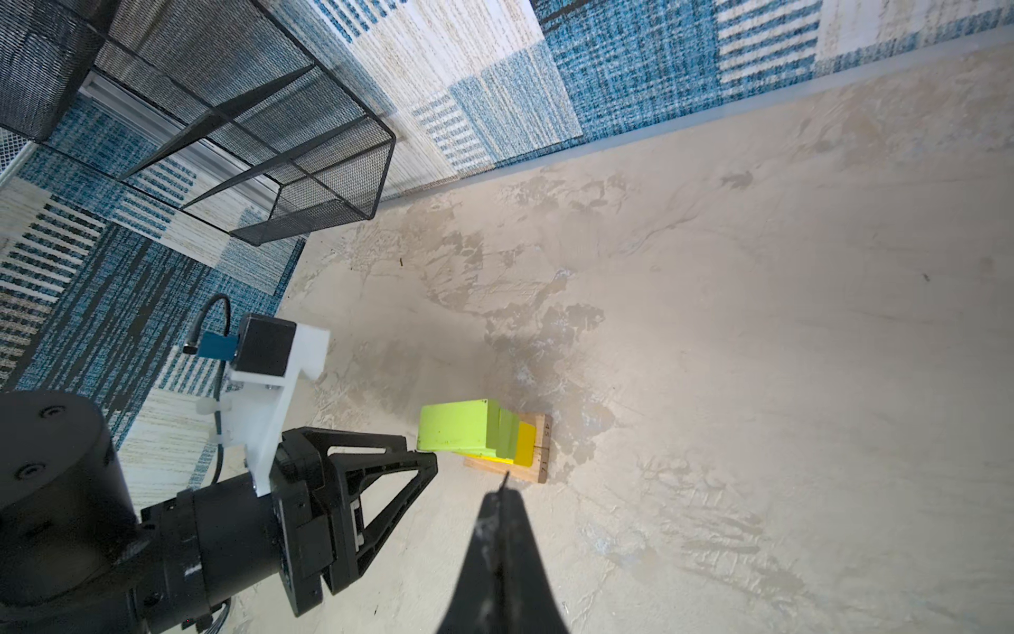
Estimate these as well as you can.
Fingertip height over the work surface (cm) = 19.7
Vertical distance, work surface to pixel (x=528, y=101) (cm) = 5.2
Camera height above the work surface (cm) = 28.8
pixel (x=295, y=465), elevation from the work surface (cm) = 16.1
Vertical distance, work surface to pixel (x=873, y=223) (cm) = 0.0
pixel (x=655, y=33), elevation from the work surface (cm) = 6.5
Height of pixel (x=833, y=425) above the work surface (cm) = 0.0
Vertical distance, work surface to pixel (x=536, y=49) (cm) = 9.6
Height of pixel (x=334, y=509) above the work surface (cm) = 14.6
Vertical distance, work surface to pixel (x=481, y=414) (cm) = 9.1
